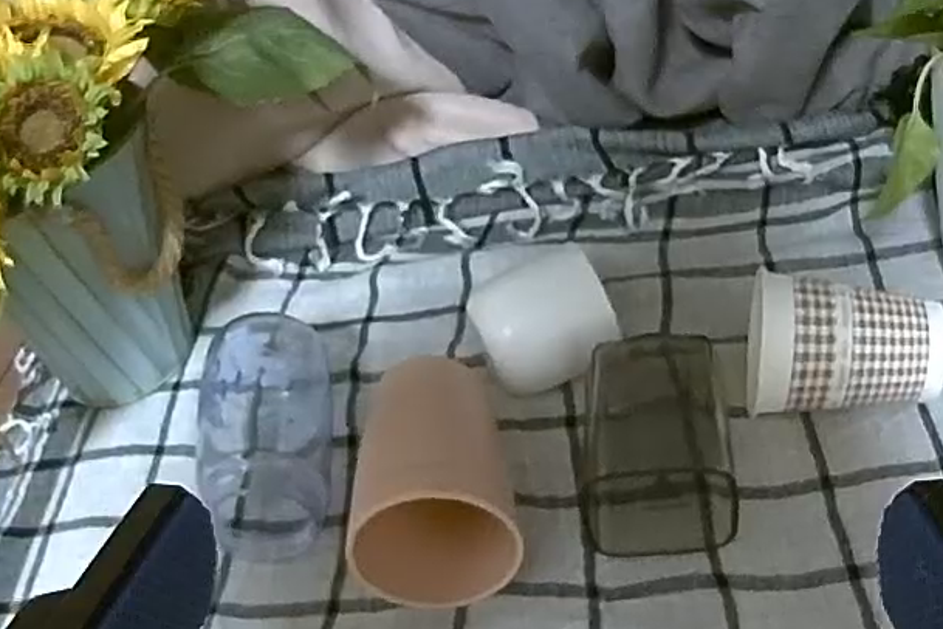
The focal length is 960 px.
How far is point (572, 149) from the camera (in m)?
0.62
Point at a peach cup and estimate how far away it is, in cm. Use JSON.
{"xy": [431, 482], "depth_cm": 37.3}
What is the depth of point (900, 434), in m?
0.43
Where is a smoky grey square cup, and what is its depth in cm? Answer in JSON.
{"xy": [658, 446], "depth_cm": 45.6}
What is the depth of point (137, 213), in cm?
49.3
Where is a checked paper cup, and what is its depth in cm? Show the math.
Location: (844, 344)
Edge pixels: (847, 284), (847, 408)
Apparent size = 408 − 284 = 124 px
Real size ≈ 5.8 cm
Distance from the camera = focal length × real size / apparent size = 960 × 5.8 / 124 = 44.9 cm
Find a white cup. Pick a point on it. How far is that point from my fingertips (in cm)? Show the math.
Where the fingertips would meet: at (548, 496), depth ≈ 12.9 cm
White cup: at (542, 318), depth ≈ 47.0 cm
Forward = object depth − fingertip depth = 47.0 − 12.9 = 34.1 cm
Right of the fingertips ≈ 0.0 cm
Down from the fingertips ≈ 0.5 cm
Total distance = √(forward² + right² + down²) = √(34.1² + 0.0² + 0.5²) = 34.1 cm
